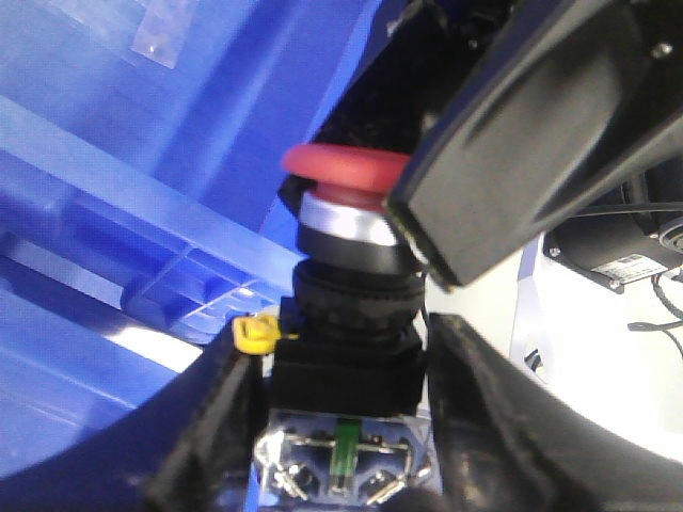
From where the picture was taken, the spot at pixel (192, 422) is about 75 millimeters away.
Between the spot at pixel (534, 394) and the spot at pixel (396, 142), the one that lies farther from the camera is the spot at pixel (396, 142).
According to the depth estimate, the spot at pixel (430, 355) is 110 millimeters from the camera.
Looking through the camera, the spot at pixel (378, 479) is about 108 millimeters away.
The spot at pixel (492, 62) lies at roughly 86 millimeters from the camera.
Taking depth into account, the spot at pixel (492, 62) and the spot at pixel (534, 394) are 53 millimeters apart.
